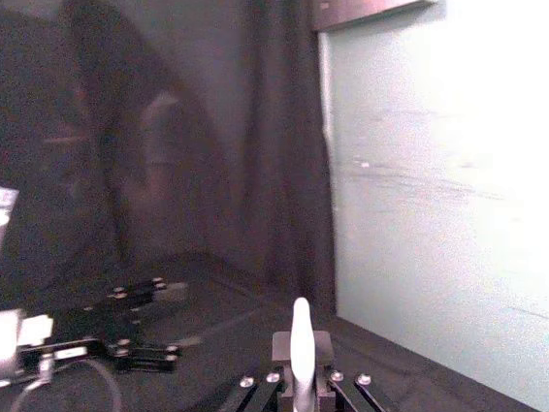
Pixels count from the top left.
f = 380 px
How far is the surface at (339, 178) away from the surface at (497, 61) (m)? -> Somewhere around 0.408 metres.
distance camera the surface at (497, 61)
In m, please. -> Looks like 0.613 metres.
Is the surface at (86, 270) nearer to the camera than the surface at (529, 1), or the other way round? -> The surface at (529, 1), by the look of it.
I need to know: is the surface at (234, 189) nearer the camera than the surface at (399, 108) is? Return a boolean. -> false
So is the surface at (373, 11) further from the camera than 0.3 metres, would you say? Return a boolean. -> true
